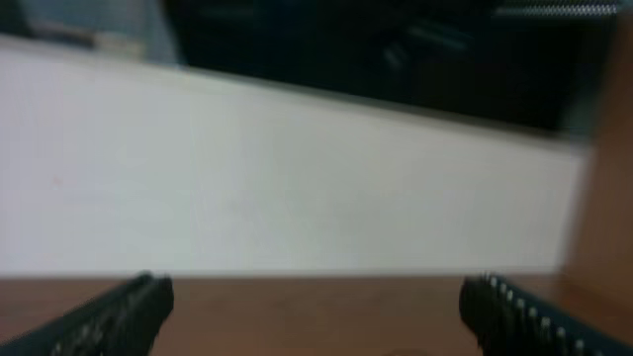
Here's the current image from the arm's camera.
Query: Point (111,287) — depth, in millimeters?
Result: about 519 mm
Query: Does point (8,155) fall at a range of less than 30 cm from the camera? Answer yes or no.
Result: no
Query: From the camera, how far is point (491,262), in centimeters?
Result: about 85.2 cm
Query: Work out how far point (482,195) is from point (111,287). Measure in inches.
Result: about 31.9 in
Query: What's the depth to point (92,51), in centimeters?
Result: about 56.7 cm
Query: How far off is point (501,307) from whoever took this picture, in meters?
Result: about 0.080 m
